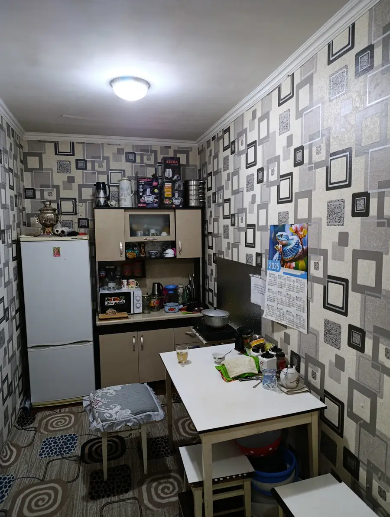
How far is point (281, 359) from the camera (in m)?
2.228
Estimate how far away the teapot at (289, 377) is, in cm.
207.7
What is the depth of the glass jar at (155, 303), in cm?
389.5
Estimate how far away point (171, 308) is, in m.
3.748
